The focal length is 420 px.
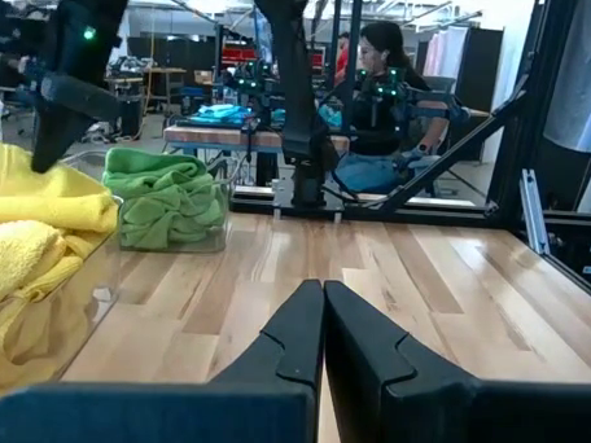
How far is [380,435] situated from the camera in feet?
0.206

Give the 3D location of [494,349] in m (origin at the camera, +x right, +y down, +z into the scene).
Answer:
(0.198, 0.127, 0.417)

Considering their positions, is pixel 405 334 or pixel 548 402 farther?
pixel 405 334

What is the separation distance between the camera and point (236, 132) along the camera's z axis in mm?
1827

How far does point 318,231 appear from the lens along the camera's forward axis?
0.705m

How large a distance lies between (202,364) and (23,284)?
160 mm

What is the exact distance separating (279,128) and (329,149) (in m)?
1.217

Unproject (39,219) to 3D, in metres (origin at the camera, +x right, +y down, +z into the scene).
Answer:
(-0.213, -0.002, 0.343)

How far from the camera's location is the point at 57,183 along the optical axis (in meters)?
0.381

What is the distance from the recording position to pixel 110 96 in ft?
1.118

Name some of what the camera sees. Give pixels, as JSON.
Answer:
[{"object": "person", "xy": [382, 70]}]

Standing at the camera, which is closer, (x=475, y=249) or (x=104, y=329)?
(x=104, y=329)

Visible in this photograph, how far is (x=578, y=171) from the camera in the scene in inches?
112.31

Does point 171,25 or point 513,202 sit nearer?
point 513,202

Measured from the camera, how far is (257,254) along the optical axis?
23.71 inches

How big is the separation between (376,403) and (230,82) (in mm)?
2081

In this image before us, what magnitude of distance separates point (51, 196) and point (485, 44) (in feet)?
15.521

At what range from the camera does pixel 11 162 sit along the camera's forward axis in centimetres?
36.5
